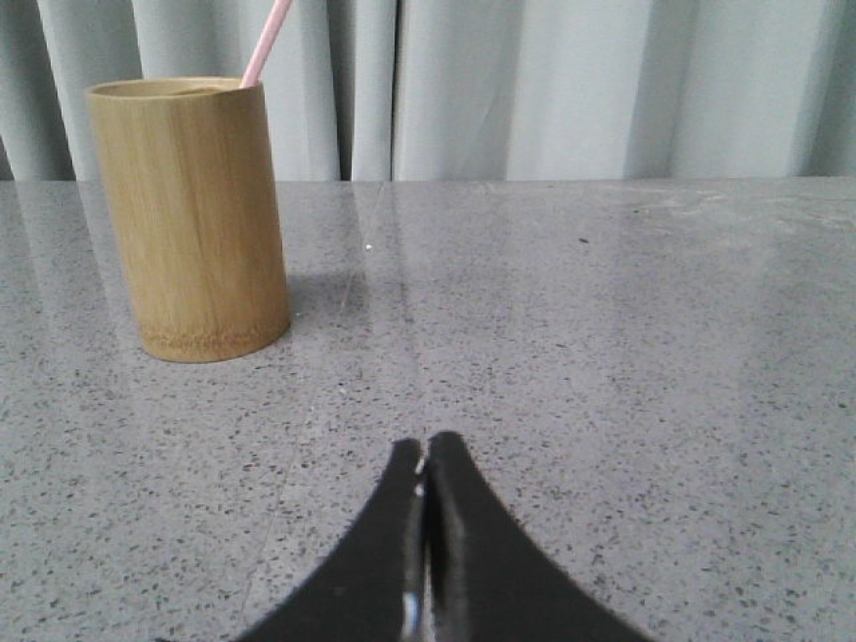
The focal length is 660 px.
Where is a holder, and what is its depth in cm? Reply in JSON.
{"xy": [190, 218], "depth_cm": 30.0}
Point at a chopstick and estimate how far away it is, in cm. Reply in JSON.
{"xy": [265, 40], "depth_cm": 31.1}
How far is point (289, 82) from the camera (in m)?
0.640
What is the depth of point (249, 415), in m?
0.289
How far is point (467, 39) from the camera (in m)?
0.637
